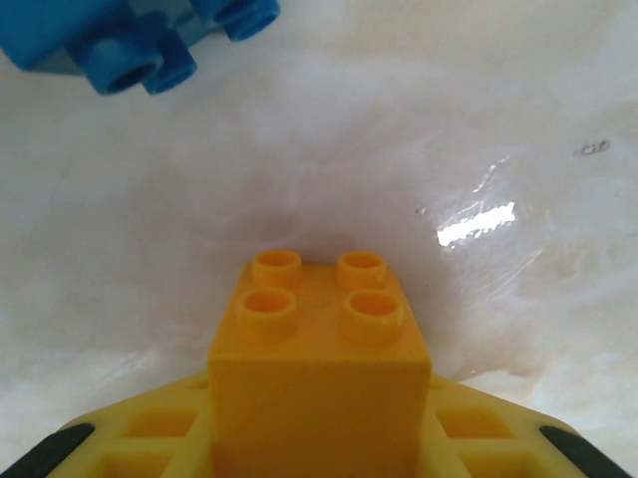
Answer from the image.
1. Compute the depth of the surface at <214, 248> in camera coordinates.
about 83 millimetres
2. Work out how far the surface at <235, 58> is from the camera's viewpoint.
about 70 millimetres
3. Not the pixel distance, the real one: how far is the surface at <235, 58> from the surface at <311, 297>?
about 45 millimetres
